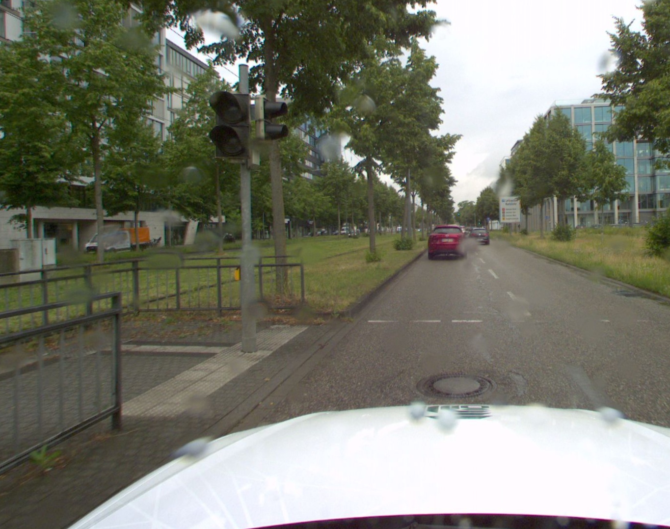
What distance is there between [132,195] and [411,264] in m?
29.2

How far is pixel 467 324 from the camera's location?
7.28 meters

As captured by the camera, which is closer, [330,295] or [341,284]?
[330,295]

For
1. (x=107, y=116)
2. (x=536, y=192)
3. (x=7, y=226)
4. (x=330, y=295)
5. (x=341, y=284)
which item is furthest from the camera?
(x=7, y=226)

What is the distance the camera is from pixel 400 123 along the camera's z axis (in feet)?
53.8

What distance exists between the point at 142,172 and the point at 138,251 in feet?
20.8

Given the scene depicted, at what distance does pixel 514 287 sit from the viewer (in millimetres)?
11178

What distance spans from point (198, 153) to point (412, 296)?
22.3m

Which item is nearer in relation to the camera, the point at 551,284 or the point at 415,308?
the point at 415,308

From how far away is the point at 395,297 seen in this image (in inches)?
414

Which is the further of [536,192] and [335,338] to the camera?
[536,192]

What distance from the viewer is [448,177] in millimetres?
55373

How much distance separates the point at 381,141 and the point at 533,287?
28.8 feet

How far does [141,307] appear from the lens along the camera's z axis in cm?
1032

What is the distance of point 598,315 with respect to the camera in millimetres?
7328

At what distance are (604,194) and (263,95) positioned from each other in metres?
24.8

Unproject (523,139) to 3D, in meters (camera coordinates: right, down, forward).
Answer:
(18.69, -12.21, 43.86)

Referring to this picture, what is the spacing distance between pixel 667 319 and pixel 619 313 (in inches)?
29.8

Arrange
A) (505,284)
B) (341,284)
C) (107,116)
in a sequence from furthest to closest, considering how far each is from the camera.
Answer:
(107,116) > (505,284) > (341,284)

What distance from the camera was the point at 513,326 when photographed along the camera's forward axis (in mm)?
6940

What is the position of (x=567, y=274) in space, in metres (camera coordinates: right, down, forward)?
(7.25, 0.36, 13.77)

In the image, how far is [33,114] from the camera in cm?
1845

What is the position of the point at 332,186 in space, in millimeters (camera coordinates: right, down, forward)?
(127, -9195, 57393)
